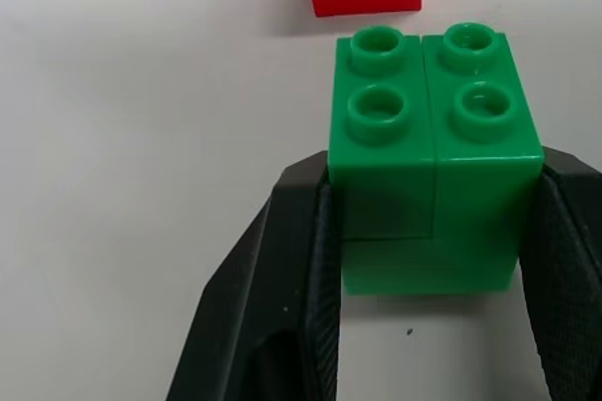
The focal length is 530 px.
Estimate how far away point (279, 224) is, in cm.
7.1
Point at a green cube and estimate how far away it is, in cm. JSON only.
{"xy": [426, 151], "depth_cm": 7.8}
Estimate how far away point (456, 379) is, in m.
0.087
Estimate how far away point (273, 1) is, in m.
0.154
